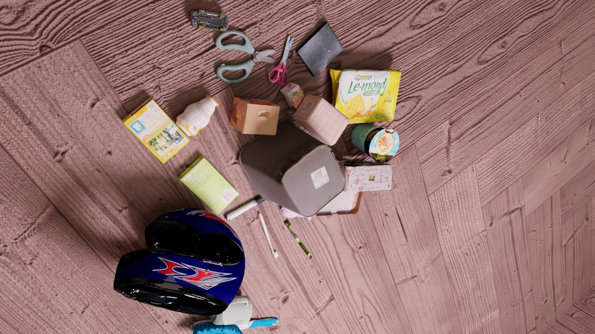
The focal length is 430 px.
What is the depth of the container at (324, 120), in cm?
113.8
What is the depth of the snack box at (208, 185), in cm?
113.9
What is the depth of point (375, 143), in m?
1.24
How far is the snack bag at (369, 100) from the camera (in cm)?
125.8
